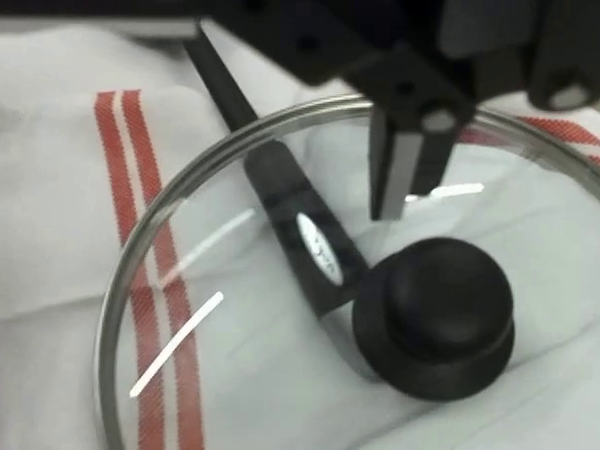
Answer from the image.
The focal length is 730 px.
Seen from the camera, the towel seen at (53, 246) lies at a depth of 325 millimetres.
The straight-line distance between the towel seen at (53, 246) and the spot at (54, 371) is 66 millimetres.
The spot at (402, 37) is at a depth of 101 millimetres.
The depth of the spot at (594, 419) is 256 millimetres.
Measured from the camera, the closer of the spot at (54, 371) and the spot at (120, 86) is the spot at (54, 371).
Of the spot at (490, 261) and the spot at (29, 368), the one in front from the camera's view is the spot at (490, 261).
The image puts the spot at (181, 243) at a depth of 322 millimetres.
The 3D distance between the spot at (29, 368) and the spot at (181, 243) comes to 82 millimetres.
